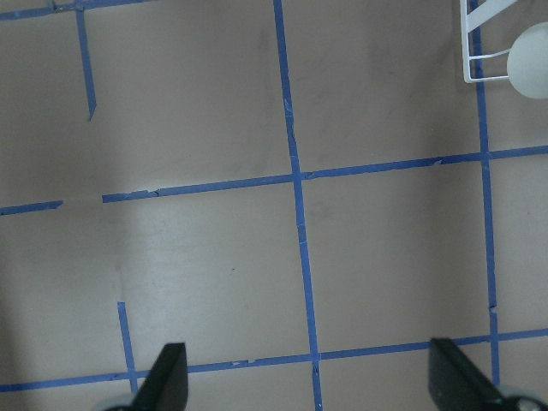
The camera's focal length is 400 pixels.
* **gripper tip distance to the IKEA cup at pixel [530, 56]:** 380 mm
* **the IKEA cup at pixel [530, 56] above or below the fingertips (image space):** above
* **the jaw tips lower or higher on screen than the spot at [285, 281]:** lower
